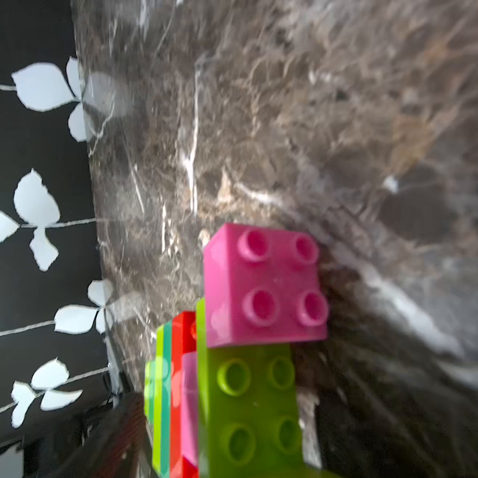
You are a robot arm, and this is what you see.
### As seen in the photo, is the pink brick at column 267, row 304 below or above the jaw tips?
Above.

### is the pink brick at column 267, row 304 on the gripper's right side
Yes.

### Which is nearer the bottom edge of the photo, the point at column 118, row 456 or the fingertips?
The point at column 118, row 456.

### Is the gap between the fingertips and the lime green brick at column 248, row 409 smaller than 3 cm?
Yes.

